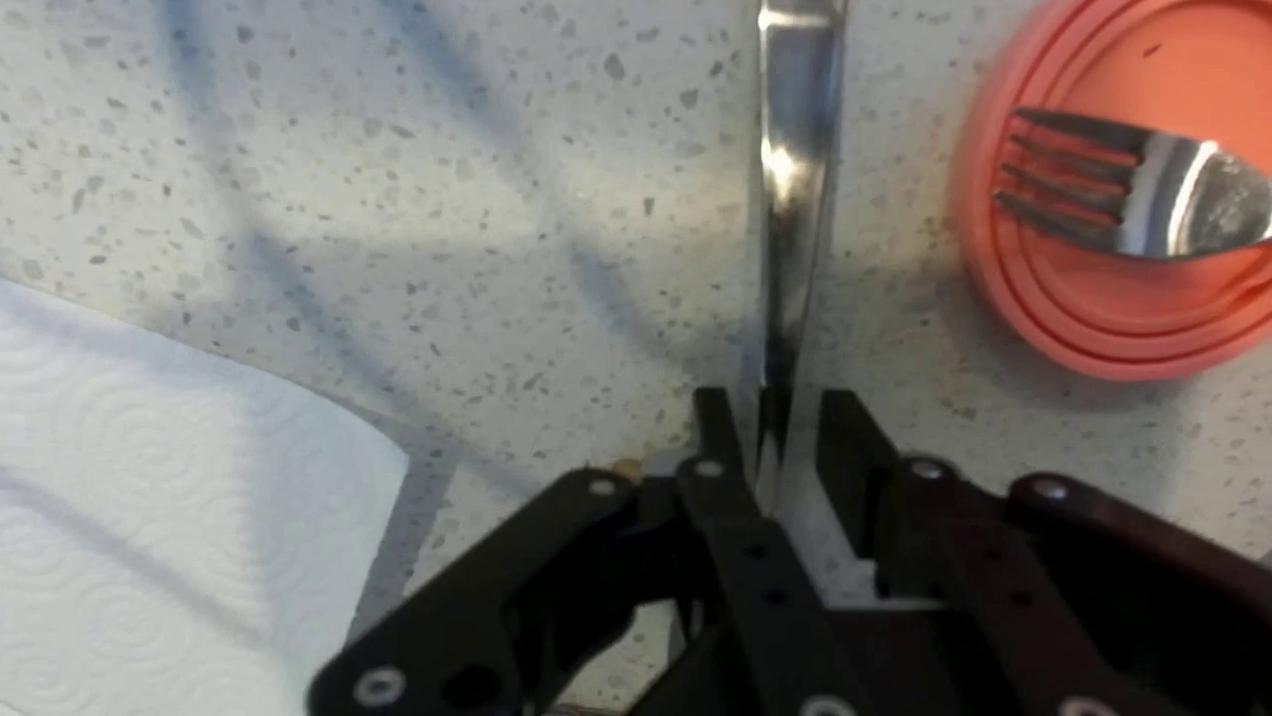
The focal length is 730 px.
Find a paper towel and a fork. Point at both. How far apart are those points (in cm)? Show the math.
Paper towel: at (201, 485), depth: about 16.7 cm
Fork: at (1168, 202), depth: about 14.9 cm
Difference in the image plane: about 21.7 cm
Depth difference = 16.7 - 14.9 = 1.8 cm
Straight-line distance = sqrt(difference in the image plane^2 + depth difference^2) = sqrt(21.7^2 + 1.8^2) = 21.8 cm
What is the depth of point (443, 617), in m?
0.090
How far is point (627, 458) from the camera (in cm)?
17.3
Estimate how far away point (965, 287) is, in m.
0.165
